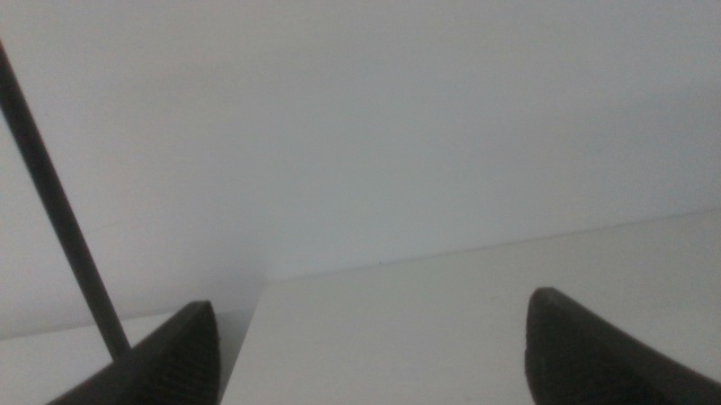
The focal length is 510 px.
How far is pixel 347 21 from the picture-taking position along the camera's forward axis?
0.577m

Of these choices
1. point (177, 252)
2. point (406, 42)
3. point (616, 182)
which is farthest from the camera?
point (177, 252)

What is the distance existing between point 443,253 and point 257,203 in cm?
25.6

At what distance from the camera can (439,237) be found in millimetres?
673

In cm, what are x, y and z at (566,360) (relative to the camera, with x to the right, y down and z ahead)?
(3.9, 3.0, 9.9)

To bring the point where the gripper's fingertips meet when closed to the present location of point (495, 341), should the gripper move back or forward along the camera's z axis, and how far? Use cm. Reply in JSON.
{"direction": "forward", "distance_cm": 38.6}

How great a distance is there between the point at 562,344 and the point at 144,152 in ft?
2.103

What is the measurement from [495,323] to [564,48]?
0.315m

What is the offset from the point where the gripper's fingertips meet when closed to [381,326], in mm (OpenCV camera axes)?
(13, 107, 450)

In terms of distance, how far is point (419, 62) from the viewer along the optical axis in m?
0.589

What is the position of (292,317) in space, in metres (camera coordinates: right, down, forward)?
(-0.091, 0.139, 0.627)

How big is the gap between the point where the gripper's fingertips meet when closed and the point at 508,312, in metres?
0.456

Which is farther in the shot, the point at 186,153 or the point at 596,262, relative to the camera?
the point at 186,153

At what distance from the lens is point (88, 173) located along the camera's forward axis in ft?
2.178

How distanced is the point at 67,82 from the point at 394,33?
398 mm

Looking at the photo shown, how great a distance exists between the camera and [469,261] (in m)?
0.657

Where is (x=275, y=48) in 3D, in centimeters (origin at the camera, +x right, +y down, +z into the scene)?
(-10.5, -18.1, 59.2)

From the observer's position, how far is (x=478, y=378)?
18.27 inches

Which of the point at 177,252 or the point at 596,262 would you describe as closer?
the point at 596,262

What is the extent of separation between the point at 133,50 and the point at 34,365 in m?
0.416

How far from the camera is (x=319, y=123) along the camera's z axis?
62.2 cm

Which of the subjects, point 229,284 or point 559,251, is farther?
point 229,284

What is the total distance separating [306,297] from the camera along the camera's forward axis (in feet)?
2.175

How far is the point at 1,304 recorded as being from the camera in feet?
2.452

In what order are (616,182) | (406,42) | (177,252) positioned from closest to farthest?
(406,42) → (616,182) → (177,252)

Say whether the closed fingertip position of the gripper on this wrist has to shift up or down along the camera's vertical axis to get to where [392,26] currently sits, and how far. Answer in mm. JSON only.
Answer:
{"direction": "up", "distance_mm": 230}

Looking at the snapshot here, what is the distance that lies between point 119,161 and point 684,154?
696mm
